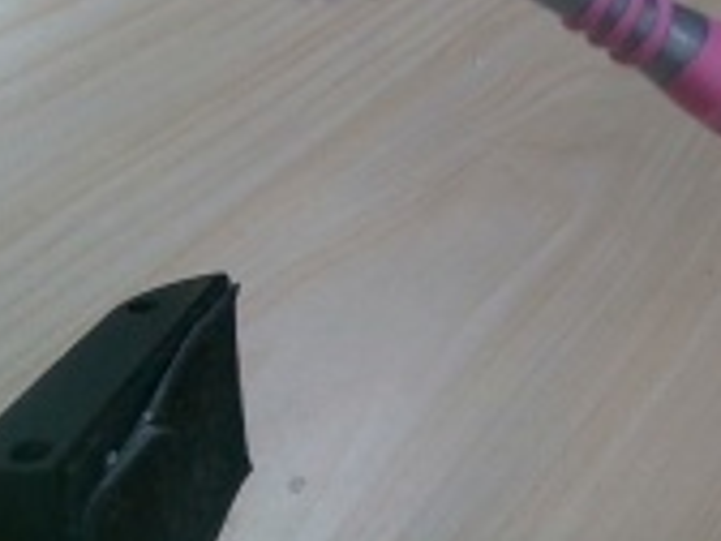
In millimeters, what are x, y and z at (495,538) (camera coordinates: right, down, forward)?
(28, 55, 190)

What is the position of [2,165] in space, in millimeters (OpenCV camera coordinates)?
(-82, -25, 229)

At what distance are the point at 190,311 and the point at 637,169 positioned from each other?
0.600 feet

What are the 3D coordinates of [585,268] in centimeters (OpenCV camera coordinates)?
(5.7, -0.1, 22.7)

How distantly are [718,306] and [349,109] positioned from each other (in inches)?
4.26

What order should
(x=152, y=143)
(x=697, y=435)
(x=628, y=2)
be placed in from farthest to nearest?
(x=152, y=143) > (x=697, y=435) > (x=628, y=2)

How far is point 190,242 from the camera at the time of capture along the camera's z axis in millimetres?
222

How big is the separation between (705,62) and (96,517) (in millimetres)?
80

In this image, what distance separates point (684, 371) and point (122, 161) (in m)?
0.144

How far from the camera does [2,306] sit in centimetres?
21.0

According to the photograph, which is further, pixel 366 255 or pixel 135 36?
pixel 135 36

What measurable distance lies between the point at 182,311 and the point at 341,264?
133 millimetres

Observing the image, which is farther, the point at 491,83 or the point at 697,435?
the point at 491,83

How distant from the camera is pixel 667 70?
106mm

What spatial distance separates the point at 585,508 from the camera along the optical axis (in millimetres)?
195

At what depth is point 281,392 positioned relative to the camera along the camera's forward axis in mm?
204

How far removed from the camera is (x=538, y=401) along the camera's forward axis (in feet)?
0.680

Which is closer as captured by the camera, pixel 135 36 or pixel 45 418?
pixel 45 418

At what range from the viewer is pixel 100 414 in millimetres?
75

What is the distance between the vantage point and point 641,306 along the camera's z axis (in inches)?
8.79

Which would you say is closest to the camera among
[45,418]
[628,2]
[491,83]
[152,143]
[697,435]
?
[45,418]

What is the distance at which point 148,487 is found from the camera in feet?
0.259

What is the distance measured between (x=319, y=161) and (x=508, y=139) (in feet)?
0.168
